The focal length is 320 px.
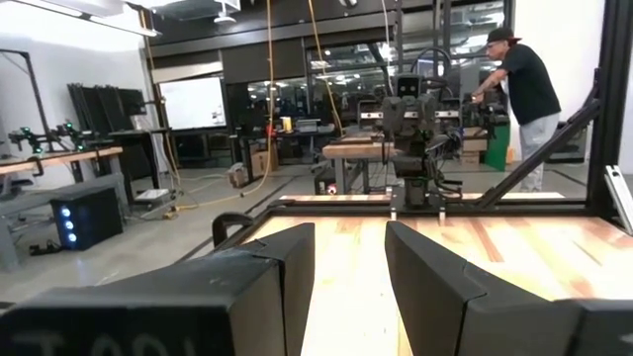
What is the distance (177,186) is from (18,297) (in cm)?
283.1

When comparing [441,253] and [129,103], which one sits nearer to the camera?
[441,253]

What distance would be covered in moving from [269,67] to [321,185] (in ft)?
8.907

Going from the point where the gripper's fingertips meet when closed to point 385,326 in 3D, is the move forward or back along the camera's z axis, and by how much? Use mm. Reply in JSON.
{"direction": "forward", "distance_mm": 278}

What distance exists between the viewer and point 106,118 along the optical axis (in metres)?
4.247

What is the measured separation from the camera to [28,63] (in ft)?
11.542

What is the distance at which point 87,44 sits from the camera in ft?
13.825

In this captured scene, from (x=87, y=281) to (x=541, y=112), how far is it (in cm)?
388.4

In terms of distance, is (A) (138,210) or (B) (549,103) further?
(A) (138,210)

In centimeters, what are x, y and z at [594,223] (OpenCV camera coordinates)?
(54.2, 8.4, 62.4)

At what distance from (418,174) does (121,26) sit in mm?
5175

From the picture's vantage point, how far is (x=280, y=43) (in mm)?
4743

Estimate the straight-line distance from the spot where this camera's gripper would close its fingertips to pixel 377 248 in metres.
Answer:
0.515

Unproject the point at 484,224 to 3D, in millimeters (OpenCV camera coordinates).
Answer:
(343, 92, 666)

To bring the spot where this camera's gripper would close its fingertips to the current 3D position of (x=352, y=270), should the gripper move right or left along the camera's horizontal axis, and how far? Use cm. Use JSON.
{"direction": "right", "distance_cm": 4.4}

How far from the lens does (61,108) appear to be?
12.752 feet

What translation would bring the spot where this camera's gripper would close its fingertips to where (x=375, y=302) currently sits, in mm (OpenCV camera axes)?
(66, 147, 330)

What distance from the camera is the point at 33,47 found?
3648mm

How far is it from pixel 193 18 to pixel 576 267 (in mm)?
5320

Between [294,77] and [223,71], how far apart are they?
113.4 cm

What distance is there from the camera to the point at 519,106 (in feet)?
9.201

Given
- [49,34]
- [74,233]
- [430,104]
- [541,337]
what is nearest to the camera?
[541,337]

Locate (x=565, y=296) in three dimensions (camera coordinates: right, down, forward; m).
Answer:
(0.321, 0.151, 0.414)

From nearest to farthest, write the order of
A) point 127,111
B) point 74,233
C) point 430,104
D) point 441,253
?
1. point 441,253
2. point 430,104
3. point 74,233
4. point 127,111

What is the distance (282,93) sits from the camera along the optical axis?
490.9 centimetres

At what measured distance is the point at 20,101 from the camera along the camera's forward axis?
3.537 m

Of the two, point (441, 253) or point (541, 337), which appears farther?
point (441, 253)
